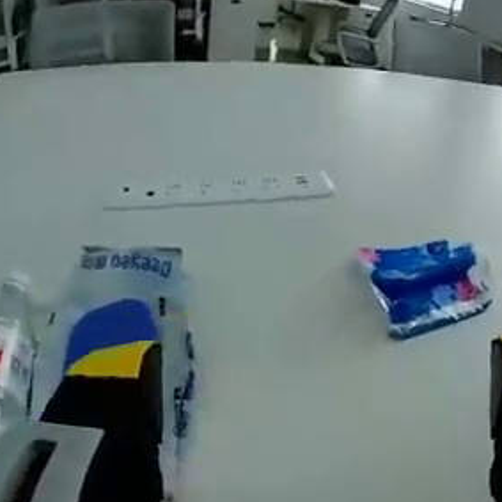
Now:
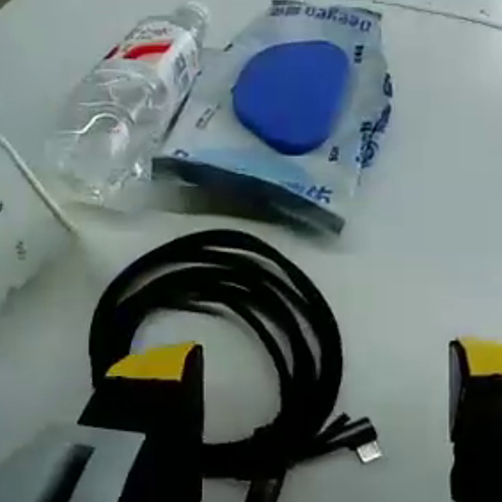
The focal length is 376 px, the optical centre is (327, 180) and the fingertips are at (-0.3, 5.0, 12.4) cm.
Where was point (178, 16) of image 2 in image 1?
[5, 299]
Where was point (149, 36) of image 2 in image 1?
out of view
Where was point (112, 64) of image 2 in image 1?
out of view
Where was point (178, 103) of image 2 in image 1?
[26, 394]
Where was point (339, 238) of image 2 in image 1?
out of view
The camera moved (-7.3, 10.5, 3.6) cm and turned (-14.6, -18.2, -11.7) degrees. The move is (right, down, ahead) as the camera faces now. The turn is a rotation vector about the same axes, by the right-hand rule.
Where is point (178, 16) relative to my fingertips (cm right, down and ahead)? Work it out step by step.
Same point in image 1: (5, 299)
Lens distortion: too large to triangulate
Estimated depth ≈ 24.8 cm
Right of the camera ≈ -11.2 cm
Down from the camera ≈ -12.3 cm
Offset = (right, down, depth) - fingertips = (-11.2, -12.3, 24.8) - (-0.3, 5.0, 12.4) = (-10.9, -17.3, 12.4) cm
Between the fingers? no
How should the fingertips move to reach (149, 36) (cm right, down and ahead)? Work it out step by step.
Same point in image 1: out of view, so can't triangulate
Estimated depth ≈ 20.2 cm
Right of the camera ≈ -11.0 cm
Down from the camera ≈ -8.9 cm
Offset = (right, down, depth) - fingertips = (-11.0, -8.9, 20.2) - (-0.3, 5.0, 12.4) = (-10.7, -13.9, 7.8) cm
Between the fingers? no
